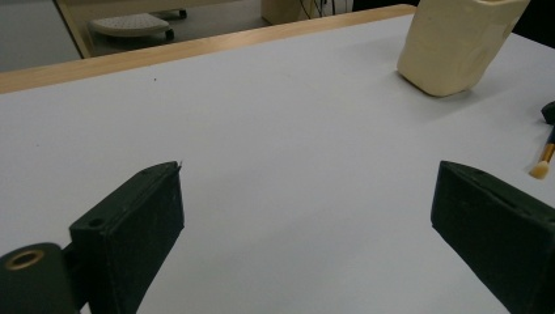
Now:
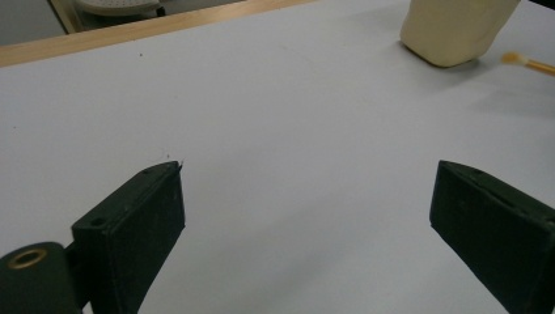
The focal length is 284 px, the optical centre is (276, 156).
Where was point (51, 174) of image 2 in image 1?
[70, 190]
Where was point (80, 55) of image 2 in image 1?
[98, 79]
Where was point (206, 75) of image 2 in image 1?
[215, 99]
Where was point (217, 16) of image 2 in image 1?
[226, 44]
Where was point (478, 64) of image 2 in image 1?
[470, 95]
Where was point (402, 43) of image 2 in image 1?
[399, 73]
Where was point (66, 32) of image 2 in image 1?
[80, 54]
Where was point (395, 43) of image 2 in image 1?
[392, 73]
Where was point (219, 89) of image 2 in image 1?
[227, 113]
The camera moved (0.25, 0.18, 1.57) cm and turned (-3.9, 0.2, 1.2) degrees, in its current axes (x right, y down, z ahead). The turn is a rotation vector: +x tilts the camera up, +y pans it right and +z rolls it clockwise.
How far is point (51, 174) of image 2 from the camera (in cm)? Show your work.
Match in image 1: (70, 190)
Lens distortion: small
With the camera's turn undone = (70, 190) rotated by (3.9, -0.2, -1.2) degrees = (70, 175)
Shift in x = 70 - 51 = 19 px
Pixels from centre = 70 - 276 = -206 px
Depth = (focal length * move right - pixels from centre * move ahead) / shift = (284 * 0.25 - (-206) * 1.57) / 19 = (71 - (-323.42)) / 19 = 394.42 / 19 = 20.8 cm
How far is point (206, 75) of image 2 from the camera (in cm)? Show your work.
Match in image 1: (215, 99)
Lens distortion: small
With the camera's turn undone = (215, 99) rotated by (3.9, -0.2, -1.2) degrees = (212, 80)
Shift in x = 212 - 206 = 6 px, too small to triangulate
Estimated depth: about 29.4 cm
